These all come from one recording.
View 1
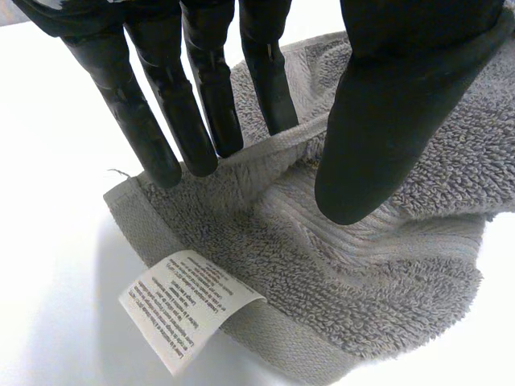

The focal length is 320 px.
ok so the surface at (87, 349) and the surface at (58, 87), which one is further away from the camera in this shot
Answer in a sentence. Seen from the camera, of the surface at (87, 349) and the surface at (58, 87) the further one is the surface at (58, 87).
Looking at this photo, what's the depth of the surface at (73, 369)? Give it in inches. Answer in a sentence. Looking through the camera, the surface at (73, 369) is about 8.2 in away.
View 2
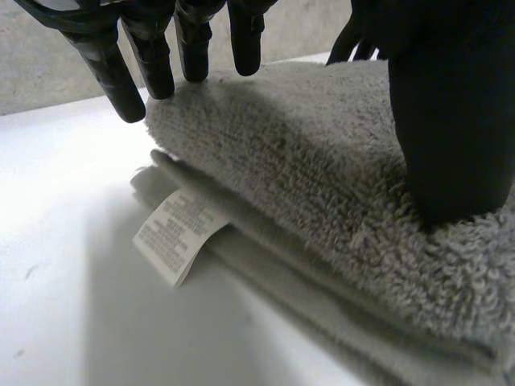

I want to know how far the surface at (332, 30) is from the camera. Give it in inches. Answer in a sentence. By my estimate, the surface at (332, 30) is 30.6 in from the camera.
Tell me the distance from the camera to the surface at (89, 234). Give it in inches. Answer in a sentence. The camera is separated from the surface at (89, 234) by 10.2 in.
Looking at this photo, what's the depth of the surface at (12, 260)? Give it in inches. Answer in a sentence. From the lens, the surface at (12, 260) is about 9.5 in away.
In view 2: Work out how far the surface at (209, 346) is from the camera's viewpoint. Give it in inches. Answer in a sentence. The surface at (209, 346) sits 7.2 in from the camera.
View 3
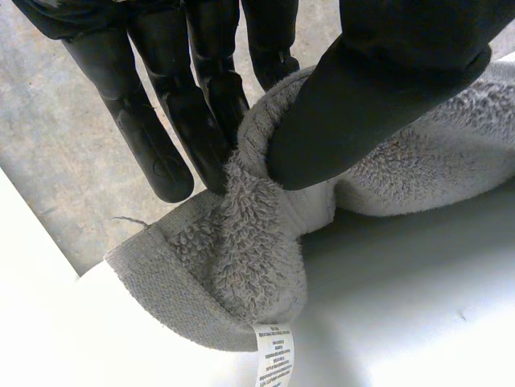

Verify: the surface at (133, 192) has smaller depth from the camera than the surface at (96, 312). no
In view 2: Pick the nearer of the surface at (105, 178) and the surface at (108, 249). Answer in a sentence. Between the surface at (105, 178) and the surface at (108, 249), the one that comes first in depth is the surface at (108, 249).
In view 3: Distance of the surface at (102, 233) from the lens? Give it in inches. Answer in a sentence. The depth of the surface at (102, 233) is 25.0 in.
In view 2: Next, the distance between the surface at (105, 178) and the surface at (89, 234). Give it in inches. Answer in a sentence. A string stretched from the surface at (105, 178) to the surface at (89, 234) would measure 3.6 in.
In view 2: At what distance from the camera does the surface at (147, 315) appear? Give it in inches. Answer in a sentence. The surface at (147, 315) has a depth from the camera of 7.8 in.
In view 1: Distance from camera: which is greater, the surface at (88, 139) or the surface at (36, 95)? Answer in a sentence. Of the surface at (88, 139) and the surface at (36, 95), the one farther from the camera is the surface at (36, 95).
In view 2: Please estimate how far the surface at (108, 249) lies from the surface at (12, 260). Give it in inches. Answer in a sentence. The segment joining the surface at (108, 249) and the surface at (12, 260) has a length of 2.9 in.
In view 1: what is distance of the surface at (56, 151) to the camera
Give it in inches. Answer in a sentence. The surface at (56, 151) appears at a camera distance of 12.8 in.
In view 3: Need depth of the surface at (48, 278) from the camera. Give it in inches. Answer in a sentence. Seen from the camera, the surface at (48, 278) lies at a depth of 21.1 in.
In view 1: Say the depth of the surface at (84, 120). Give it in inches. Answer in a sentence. The depth of the surface at (84, 120) is 14.3 in.
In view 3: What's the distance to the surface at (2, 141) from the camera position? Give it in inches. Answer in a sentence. In camera coordinates, the surface at (2, 141) has a depth of 22.1 in.
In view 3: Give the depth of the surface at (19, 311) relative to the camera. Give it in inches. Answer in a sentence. The distance from the camera to the surface at (19, 311) comes out to 17.5 in.
